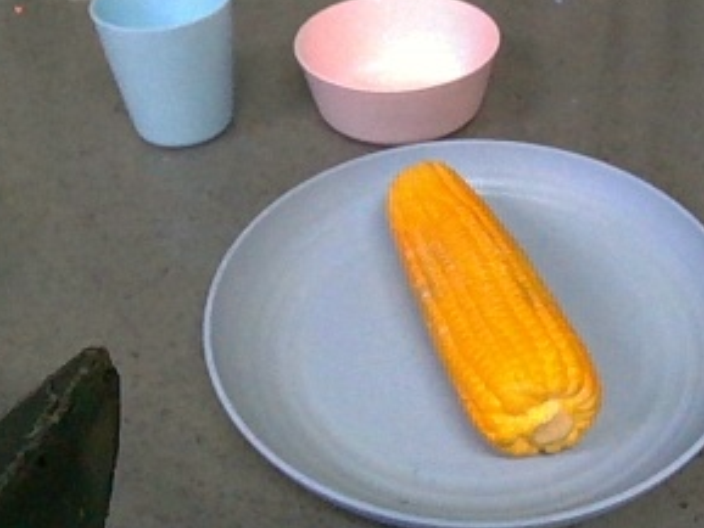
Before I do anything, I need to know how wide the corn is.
Roughly 0.048 meters

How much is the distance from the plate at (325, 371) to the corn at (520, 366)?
Roughly 0.093 meters

